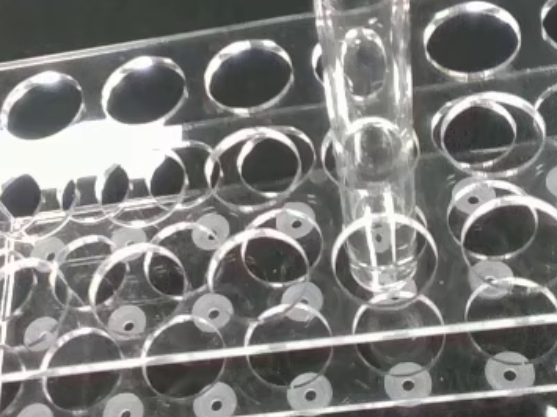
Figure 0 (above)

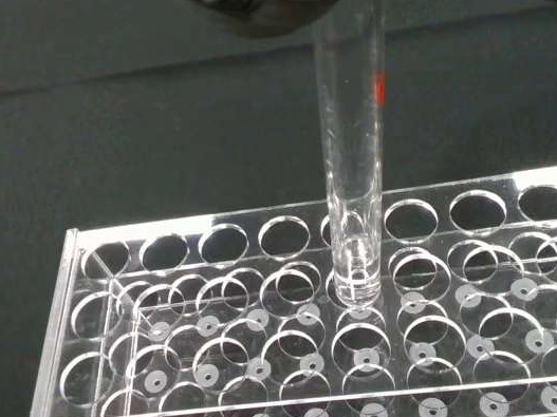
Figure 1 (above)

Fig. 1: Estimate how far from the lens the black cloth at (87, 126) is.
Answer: 40.9 centimeters.
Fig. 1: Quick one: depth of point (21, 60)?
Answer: 46.1 centimeters.
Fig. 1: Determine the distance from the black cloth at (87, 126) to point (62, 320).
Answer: 19.9 centimeters.
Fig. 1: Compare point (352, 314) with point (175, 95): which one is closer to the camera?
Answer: Point (352, 314).
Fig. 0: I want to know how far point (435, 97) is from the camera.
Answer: 20.3 centimeters.
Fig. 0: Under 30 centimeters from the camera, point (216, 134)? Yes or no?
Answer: Yes.
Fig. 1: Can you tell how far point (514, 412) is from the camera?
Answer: 25.8 centimeters.
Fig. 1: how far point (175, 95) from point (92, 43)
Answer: 9.3 centimeters.
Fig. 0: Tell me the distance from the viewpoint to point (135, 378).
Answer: 24.9 centimeters.
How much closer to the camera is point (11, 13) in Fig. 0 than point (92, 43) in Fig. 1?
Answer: 12.7 centimeters.
